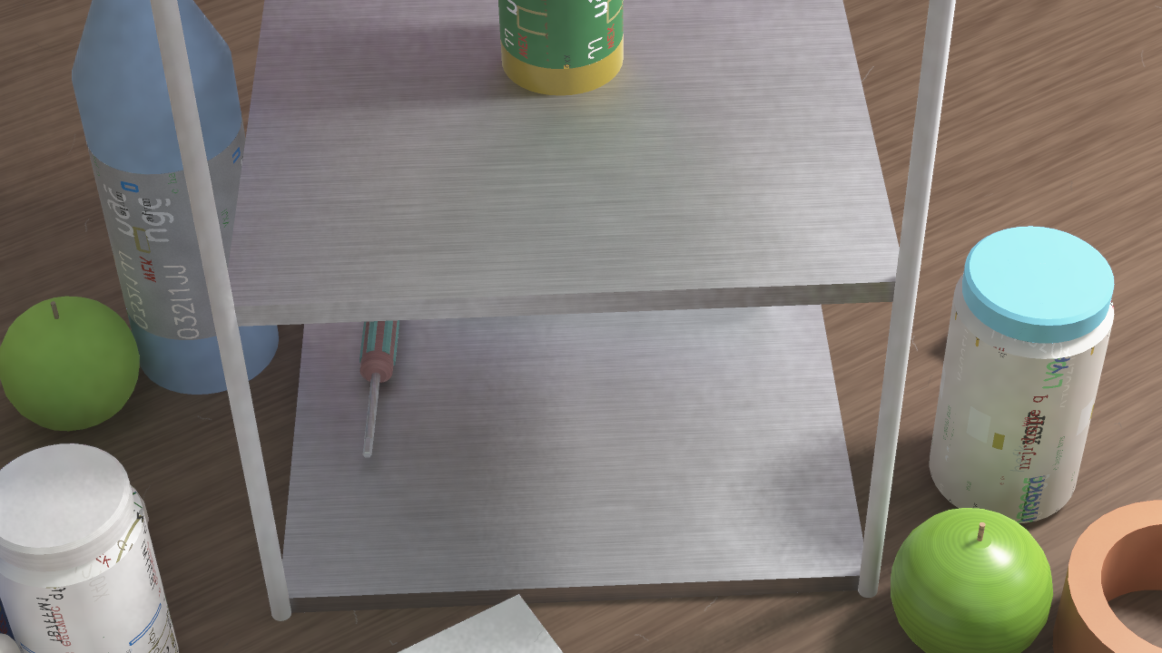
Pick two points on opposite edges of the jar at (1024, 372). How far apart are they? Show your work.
Actual size ≈ 7.1 cm
Edges: (945, 355), (1097, 389)
Size in pixels = √((1097 - 945)² + (389 - 355)²) = 156 px
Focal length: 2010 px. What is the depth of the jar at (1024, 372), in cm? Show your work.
Depth = focal length × actual size / size in pixels = 2010 × 7.1 / 156 = 91.5 cm
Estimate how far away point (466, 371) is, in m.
1.06
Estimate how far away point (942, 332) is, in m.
1.09
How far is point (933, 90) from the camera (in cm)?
74.9
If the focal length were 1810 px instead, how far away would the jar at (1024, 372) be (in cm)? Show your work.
Depth = focal length × actual size / size in pixels = 1810 × 7.1 / 156 = 82.4 cm
